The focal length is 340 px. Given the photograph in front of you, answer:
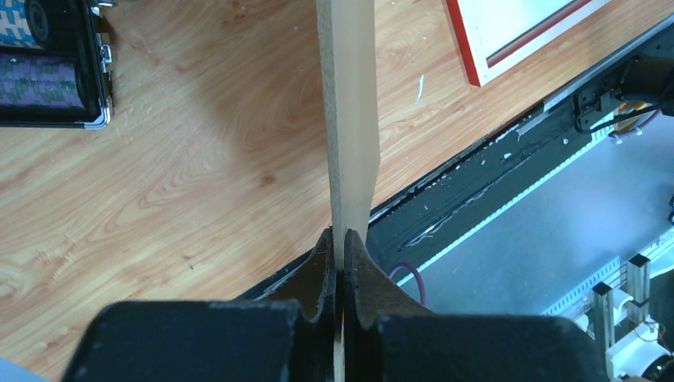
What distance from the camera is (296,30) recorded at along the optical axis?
0.34 meters

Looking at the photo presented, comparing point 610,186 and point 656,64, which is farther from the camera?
point 610,186

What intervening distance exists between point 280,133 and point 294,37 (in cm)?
9.8

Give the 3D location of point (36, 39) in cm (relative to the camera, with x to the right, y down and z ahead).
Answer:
(-22.0, -11.1, 24.5)

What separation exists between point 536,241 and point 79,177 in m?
0.68

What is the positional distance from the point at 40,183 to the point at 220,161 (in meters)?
0.16

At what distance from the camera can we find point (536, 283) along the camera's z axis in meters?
0.67

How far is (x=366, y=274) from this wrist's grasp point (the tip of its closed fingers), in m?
0.06

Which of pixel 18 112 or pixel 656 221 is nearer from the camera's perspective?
pixel 18 112

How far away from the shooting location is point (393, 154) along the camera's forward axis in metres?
0.44

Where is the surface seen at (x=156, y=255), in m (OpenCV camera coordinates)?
(-0.210, 0.069, 0.385)

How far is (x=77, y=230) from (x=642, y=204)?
942 millimetres

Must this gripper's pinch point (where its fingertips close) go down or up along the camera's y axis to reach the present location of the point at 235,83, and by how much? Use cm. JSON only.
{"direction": "up", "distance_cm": 12.7}

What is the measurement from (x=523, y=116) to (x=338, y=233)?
1.575 feet

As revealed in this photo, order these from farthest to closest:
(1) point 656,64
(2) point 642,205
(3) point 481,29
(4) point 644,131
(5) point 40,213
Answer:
1. (2) point 642,205
2. (4) point 644,131
3. (1) point 656,64
4. (3) point 481,29
5. (5) point 40,213

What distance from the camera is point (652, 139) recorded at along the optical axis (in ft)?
2.00

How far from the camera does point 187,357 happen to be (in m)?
0.03

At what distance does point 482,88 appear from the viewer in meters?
0.44

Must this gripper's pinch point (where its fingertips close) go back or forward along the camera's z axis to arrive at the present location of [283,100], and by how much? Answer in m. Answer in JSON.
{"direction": "forward", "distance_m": 0.213}

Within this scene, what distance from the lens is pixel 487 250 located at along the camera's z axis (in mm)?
578

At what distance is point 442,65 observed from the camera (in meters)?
0.41

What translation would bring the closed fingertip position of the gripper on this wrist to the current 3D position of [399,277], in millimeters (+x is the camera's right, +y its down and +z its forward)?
(88, 110, 380)

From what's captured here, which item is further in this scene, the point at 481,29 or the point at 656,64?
the point at 656,64

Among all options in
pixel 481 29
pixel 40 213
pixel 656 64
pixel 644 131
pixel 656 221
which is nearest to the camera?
pixel 40 213

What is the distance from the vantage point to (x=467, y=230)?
540 millimetres

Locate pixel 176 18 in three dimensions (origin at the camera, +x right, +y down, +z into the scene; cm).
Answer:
(-14.7, -15.4, 29.9)

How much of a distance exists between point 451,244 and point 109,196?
0.46m
